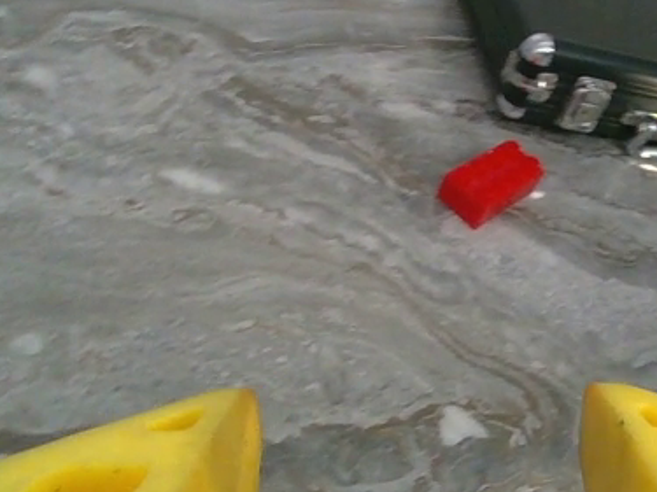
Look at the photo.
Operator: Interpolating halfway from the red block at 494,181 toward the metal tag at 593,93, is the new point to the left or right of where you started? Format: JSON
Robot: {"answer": "right"}
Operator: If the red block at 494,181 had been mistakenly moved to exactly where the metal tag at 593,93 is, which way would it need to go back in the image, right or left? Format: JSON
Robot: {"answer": "left"}
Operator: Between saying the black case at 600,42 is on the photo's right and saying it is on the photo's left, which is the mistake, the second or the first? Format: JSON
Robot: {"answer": "the second"}
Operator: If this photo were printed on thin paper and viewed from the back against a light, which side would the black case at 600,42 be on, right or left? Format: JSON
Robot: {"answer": "left"}
